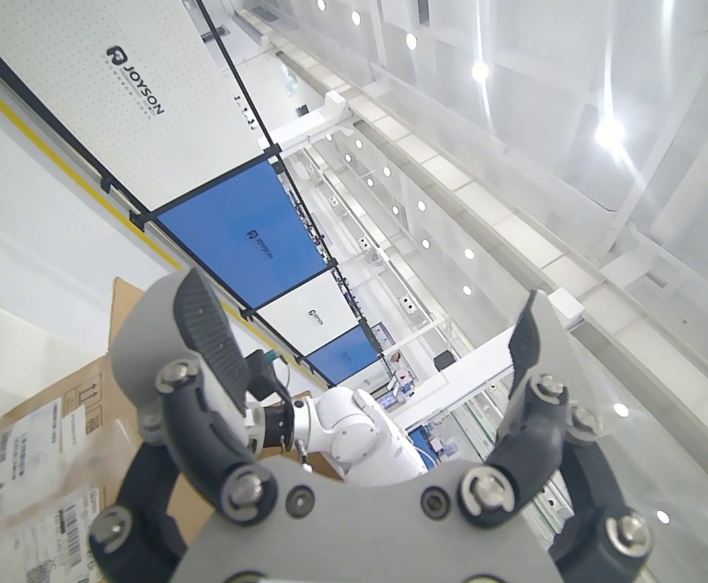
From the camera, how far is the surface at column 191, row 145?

218.8cm

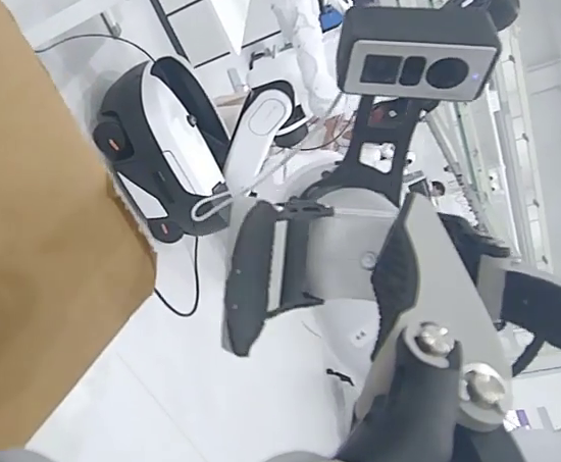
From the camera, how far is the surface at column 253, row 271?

19.1cm

